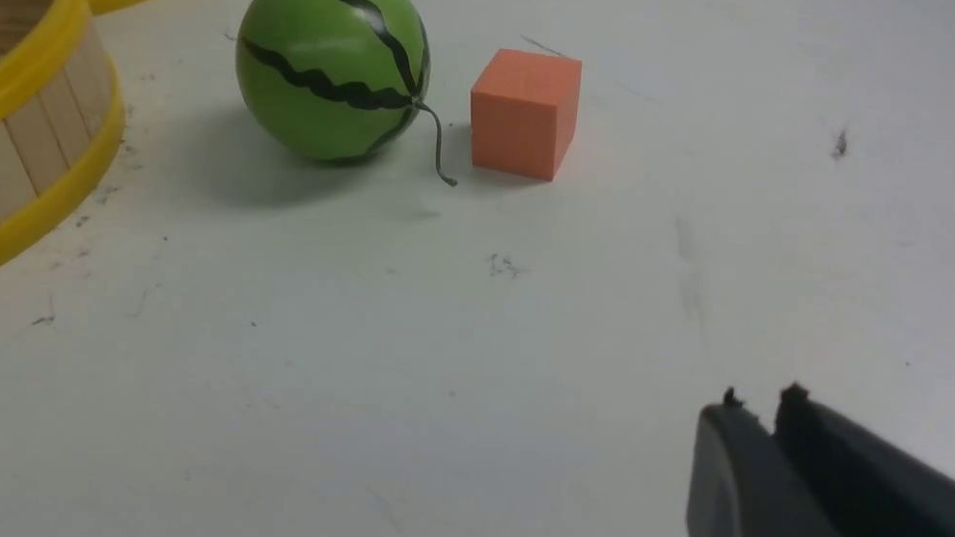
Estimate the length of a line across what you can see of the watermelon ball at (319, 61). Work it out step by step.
Real span ≈ 7.3 cm
Endpoints: (236, 61), (428, 61)
Span in pixels = 428 - 236 = 192 px
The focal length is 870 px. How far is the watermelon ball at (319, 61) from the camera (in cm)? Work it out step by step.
Distance from the camera = focal length * real span / span in pixels = 870 * 7.3 / 192 = 33.1 cm
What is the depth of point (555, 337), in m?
0.29
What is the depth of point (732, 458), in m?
0.10
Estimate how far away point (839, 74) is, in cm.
38.9
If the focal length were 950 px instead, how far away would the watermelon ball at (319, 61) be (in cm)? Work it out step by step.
Distance from the camera = focal length * real span / span in pixels = 950 * 7.3 / 192 = 36.1 cm
